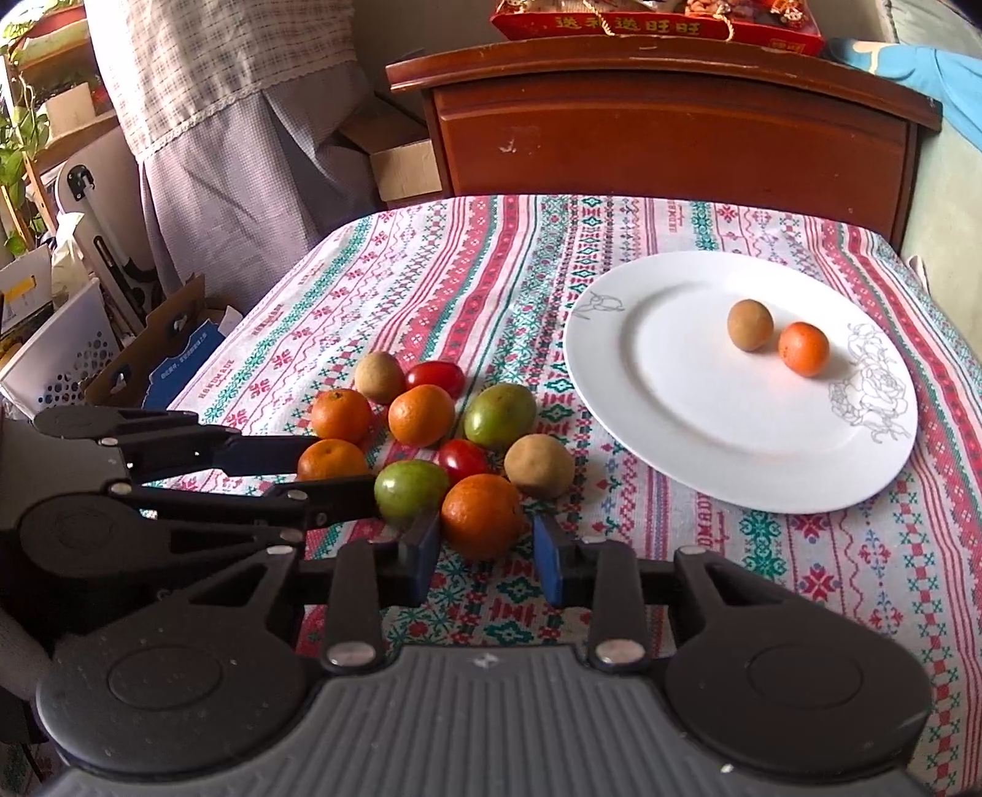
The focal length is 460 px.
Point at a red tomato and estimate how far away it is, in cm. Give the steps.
Location: (445, 374)
Edge pixels: (408, 371), (465, 383)
Apparent size = √((465 - 408)² + (383 - 371)²) = 58 px
Real size ≈ 3.0 cm
Depth = focal length · real size / apparent size = 460 · 3.0 / 58 = 23.8 cm
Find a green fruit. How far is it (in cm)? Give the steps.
Location: (499, 416)
Edge pixels: (468, 438), (532, 393)
Apparent size = √((532 - 468)² + (438 - 393)²) = 78 px
Real size ≈ 3.5 cm
Depth = focal length · real size / apparent size = 460 · 3.5 / 78 = 20.6 cm
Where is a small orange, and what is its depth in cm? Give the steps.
Location: (482, 521)
Edge pixels: (473, 476), (490, 559)
Apparent size = √((490 - 473)² + (559 - 476)²) = 85 px
Real size ≈ 3.1 cm
Depth = focal length · real size / apparent size = 460 · 3.1 / 85 = 16.8 cm
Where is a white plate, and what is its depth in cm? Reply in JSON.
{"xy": [728, 422], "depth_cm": 19.0}
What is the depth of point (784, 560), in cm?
14.2
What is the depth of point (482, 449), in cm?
19.9
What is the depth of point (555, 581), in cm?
9.7
